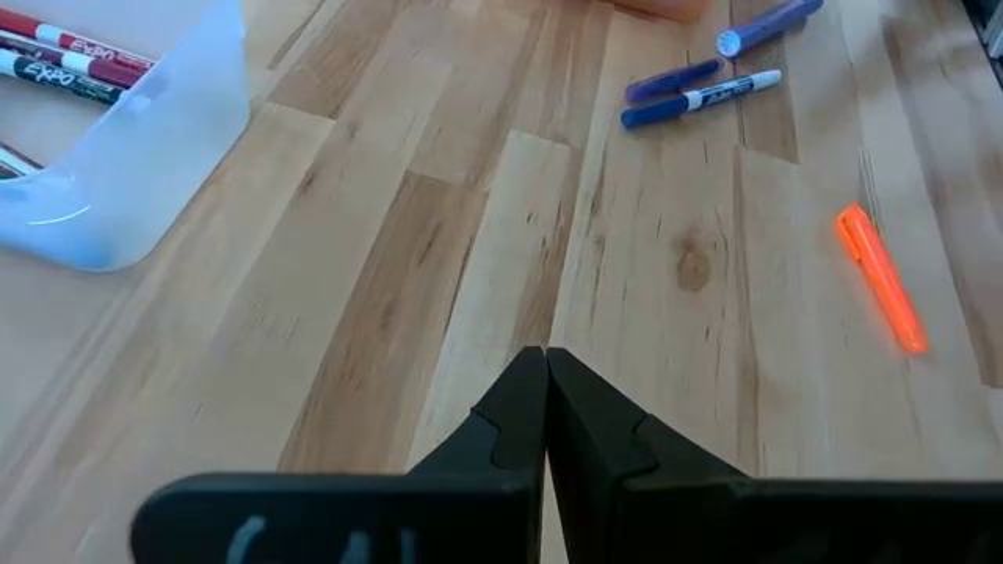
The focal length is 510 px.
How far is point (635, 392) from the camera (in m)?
0.219
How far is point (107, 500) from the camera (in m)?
0.167
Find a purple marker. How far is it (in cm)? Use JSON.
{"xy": [666, 83], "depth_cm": 32.0}
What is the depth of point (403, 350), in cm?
21.1
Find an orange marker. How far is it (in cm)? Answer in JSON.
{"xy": [854, 227], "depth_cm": 28.0}
